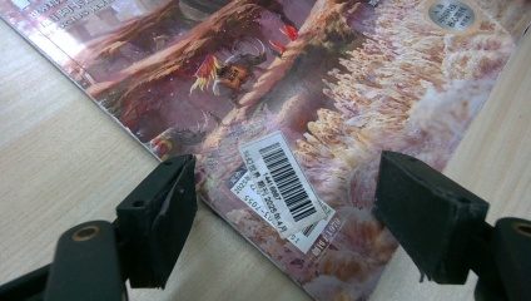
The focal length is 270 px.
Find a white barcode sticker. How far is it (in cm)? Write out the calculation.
Position in the image: (284, 190)
Edge pixels: (259, 140), (303, 227)
Apparent size = √((303 - 259)² + (227 - 140)²) = 97 px
Real size ≈ 4.0 cm
Depth = focal length · real size / apparent size = 270 · 4.0 / 97 = 11.1 cm
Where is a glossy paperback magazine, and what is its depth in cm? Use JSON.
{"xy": [279, 87], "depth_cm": 13.1}
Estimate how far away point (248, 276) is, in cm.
9.8
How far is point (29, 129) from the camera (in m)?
0.119
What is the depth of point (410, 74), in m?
0.139
